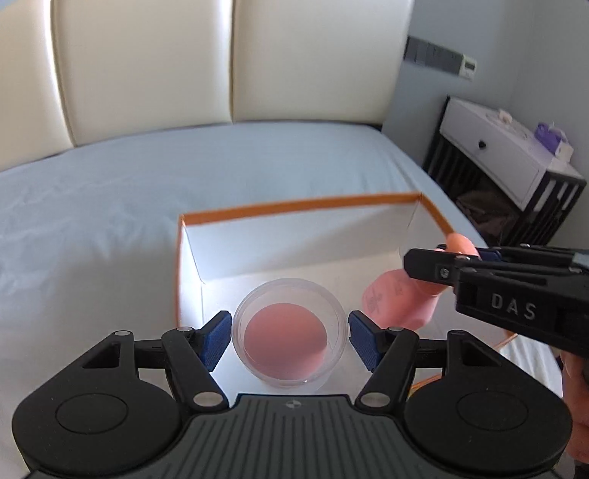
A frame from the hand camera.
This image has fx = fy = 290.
In camera coordinates, the orange cardboard box at (303, 203) has a depth of 30.5 centimeters.
Going straight from the orange cardboard box at (303, 203) to the spot at (107, 191) covers 42.0 centimeters.
Looking at the spot at (268, 78) and the spot at (170, 245), the one further back is the spot at (268, 78).
The spot at (128, 358) appears at a camera distance of 7.0 centimeters.
Between the spot at (68, 357) and the spot at (107, 191), the more distant from the lens is the spot at (107, 191).
Between the spot at (359, 20) and the spot at (266, 351), the lens is nearest to the spot at (266, 351).
